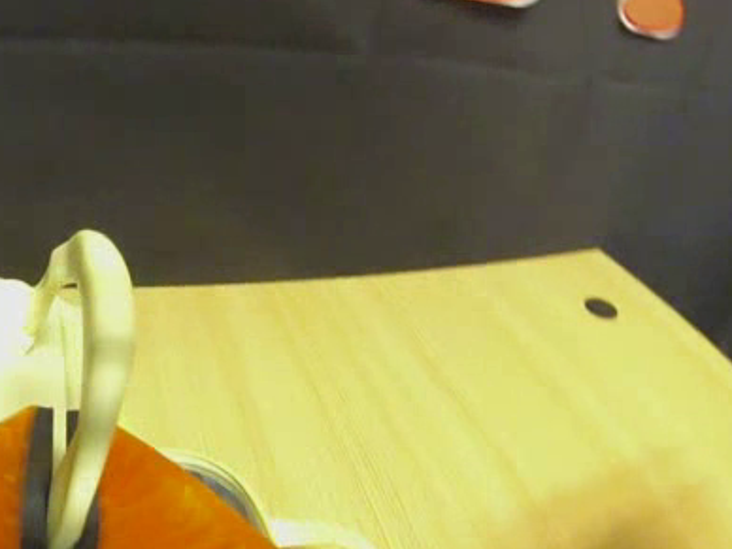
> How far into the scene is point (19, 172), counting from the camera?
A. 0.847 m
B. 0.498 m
B. 0.498 m
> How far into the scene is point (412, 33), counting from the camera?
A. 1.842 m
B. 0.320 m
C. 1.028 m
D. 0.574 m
D. 0.574 m
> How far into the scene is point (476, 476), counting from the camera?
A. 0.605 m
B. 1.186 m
A. 0.605 m
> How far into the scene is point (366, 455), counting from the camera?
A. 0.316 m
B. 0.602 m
B. 0.602 m
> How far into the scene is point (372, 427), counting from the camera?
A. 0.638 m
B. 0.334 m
A. 0.638 m
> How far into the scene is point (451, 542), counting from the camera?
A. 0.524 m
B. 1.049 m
A. 0.524 m
